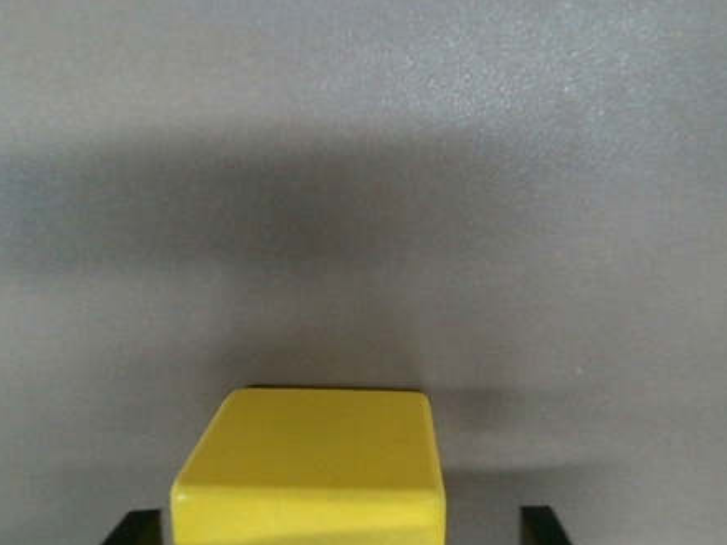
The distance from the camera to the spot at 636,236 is 14.3 centimeters.
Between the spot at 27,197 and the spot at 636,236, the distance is 13.8 centimeters.
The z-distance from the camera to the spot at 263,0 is 13.6 centimeters.
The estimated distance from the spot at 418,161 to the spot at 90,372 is 9.3 centimeters.
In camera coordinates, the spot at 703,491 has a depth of 15.5 centimeters.
